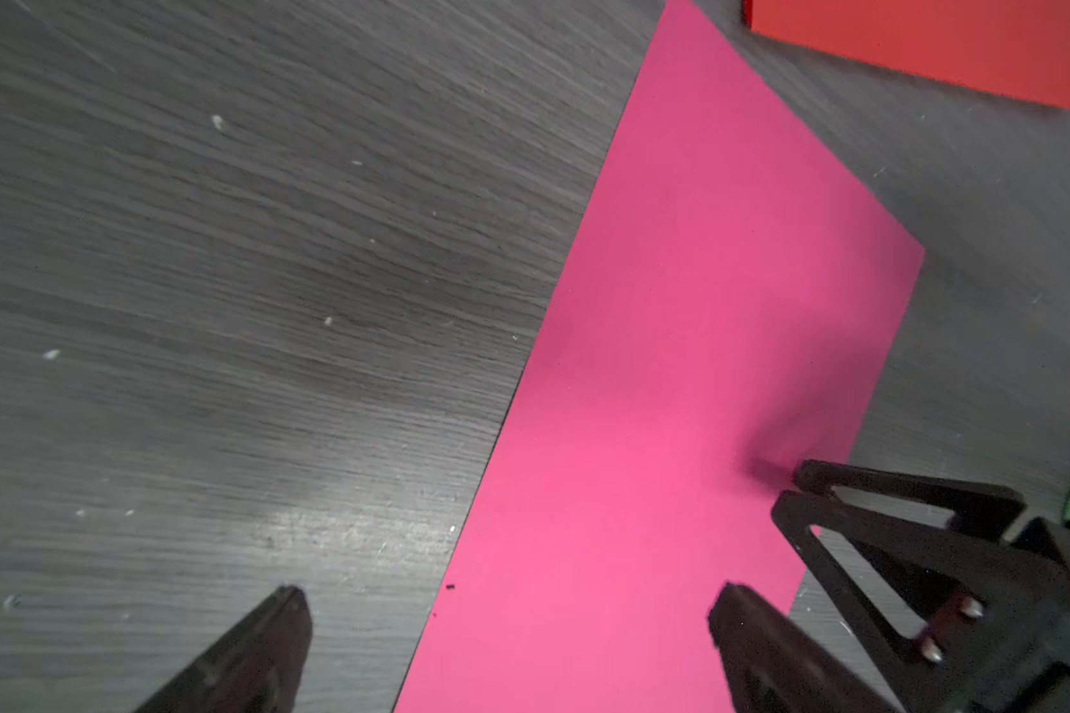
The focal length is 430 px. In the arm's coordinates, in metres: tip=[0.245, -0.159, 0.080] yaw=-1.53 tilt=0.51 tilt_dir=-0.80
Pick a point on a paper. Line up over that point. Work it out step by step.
Paper: pixel (678, 371)
Where the gripper would land: (432, 495)
Gap right in the image ≈ 0.111 m
Gap up in the image ≈ 0.037 m
Image right, in the arm's axes = (cos(yaw), sin(yaw)) = (cos(-1.53), sin(-1.53)) = (0.041, -0.999)
Image up, in the arm's axes = (-sin(yaw), cos(yaw)) = (0.999, 0.041)
Move = gap right * image right + gap up * image up = 0.111 * (0.041, -0.999) + 0.037 * (0.999, 0.041) = (0.042, -0.109) m
New position = tip + move = (0.245, -0.159) + (0.042, -0.109) = (0.287, -0.268) m
Distance to move = sqrt(0.042^2 + (-0.109)^2) = 0.117 m
Lined up before the move (within 0.02 m)? 0.117 >= 0.02, so no
